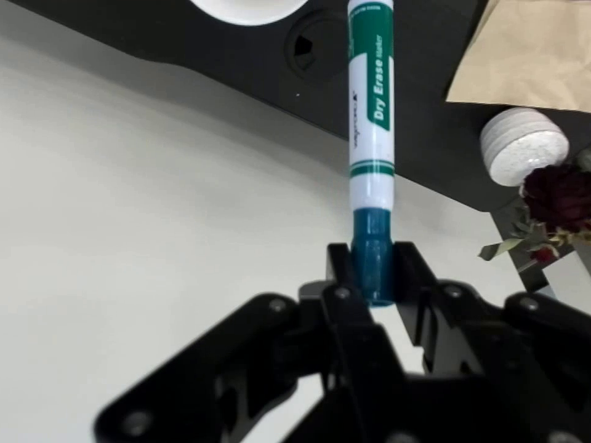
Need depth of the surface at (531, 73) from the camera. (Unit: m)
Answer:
About 0.448 meters from the camera.
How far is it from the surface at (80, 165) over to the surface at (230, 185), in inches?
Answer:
Straight line: 6.4 inches.
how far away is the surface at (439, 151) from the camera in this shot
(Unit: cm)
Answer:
That's 52.5 centimeters.
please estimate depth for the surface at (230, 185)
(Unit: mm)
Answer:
Approximately 534 millimeters.
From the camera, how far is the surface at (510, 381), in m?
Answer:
Looks like 0.086 meters.
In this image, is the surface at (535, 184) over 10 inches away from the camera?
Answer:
Yes.
